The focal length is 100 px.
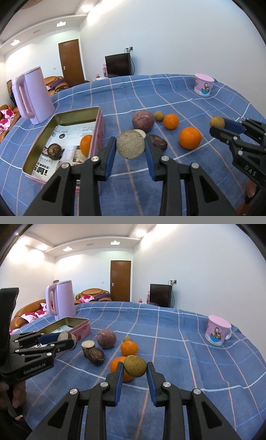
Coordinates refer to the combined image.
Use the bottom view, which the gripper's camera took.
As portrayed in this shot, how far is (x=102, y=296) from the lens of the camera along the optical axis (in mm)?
3306

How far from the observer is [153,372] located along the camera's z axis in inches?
3.70

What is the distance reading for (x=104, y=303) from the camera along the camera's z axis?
1.645 feet

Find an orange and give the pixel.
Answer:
(114, 365)

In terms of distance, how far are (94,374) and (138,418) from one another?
4.47 inches

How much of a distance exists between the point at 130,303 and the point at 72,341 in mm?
372

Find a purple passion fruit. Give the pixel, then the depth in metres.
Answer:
[106, 338], 0.230 metres

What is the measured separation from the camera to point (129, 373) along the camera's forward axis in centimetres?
10.8

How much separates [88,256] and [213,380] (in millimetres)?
4882

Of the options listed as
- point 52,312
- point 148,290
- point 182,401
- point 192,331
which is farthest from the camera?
point 148,290

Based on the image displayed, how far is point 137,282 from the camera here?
10.724ft

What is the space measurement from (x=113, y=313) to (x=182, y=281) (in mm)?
1383

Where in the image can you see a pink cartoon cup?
(218, 330)

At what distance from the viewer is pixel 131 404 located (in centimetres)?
12.8

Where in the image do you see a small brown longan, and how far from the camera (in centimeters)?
(135, 368), 10.5 centimeters

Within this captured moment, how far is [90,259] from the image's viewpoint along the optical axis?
297.9 cm

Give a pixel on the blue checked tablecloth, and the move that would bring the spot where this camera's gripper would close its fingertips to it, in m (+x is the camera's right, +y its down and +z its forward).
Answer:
[182,373], offset (0.096, 0.034, 0.050)

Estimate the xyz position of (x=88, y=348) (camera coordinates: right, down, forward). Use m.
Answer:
(-0.100, 0.021, 0.206)

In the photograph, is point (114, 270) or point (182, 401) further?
point (114, 270)

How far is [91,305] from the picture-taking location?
0.51 m

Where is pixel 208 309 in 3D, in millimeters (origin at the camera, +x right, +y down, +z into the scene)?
(867, -330, 920)

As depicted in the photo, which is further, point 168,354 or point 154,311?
point 154,311
